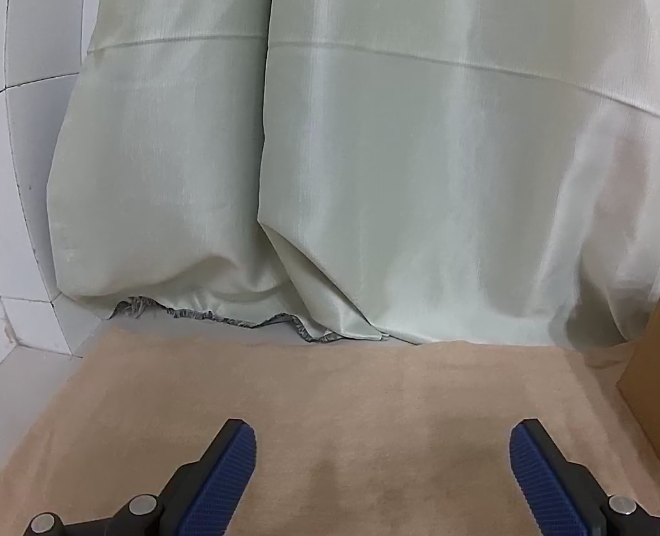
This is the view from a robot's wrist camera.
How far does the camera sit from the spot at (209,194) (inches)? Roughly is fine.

about 13 inches

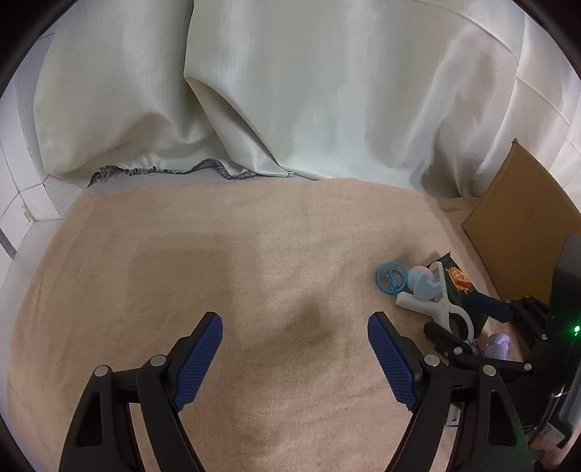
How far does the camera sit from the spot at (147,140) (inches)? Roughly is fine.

about 9 inches

